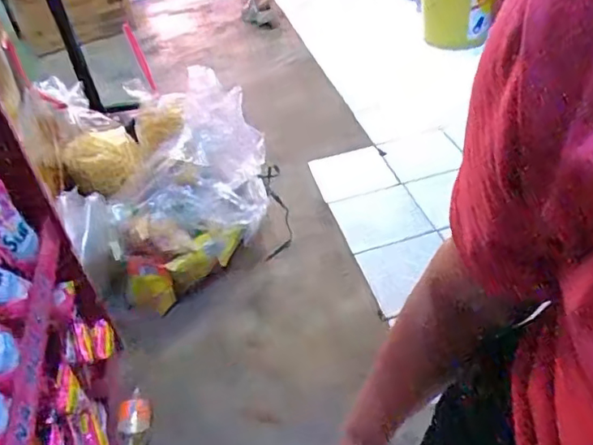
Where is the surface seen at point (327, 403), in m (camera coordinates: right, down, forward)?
(0.052, 0.304, 0.932)

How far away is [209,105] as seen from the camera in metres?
1.18

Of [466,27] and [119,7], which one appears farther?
[119,7]

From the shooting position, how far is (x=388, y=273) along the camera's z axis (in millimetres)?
1211

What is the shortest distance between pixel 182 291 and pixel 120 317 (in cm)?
12.3

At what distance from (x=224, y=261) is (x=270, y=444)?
40.1 centimetres

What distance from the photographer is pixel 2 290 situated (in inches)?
28.63

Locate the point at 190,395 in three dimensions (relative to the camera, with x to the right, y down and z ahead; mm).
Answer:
(-180, 295, 960)

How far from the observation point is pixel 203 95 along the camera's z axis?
117.2 cm

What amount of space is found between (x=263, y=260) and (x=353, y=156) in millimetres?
461

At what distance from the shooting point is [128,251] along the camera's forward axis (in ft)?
3.60

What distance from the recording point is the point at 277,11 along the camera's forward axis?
217.0cm

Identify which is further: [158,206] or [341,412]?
[158,206]

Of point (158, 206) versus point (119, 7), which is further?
point (119, 7)

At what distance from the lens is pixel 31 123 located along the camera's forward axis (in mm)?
1225

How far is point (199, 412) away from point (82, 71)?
1261 mm

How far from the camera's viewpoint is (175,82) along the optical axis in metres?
2.08

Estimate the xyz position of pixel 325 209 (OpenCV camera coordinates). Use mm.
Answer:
(71, -30, 1332)

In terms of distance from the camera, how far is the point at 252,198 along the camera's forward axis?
1188 mm

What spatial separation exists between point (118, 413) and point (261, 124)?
2.737 ft

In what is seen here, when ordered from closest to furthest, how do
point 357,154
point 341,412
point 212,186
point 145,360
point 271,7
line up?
point 341,412, point 145,360, point 212,186, point 357,154, point 271,7

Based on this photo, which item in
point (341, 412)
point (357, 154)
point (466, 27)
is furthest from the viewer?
point (466, 27)

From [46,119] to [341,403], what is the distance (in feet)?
2.81
